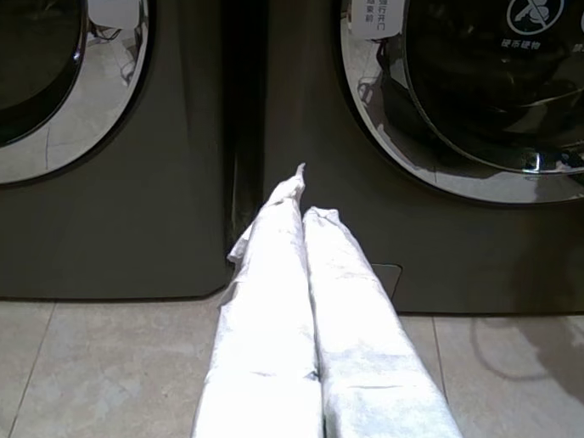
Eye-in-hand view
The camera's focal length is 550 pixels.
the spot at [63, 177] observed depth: 74.8 centimeters.
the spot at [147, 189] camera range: 78.0 centimeters.
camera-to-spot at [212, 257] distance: 91.5 centimeters.
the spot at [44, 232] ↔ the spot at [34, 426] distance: 29.8 centimeters.
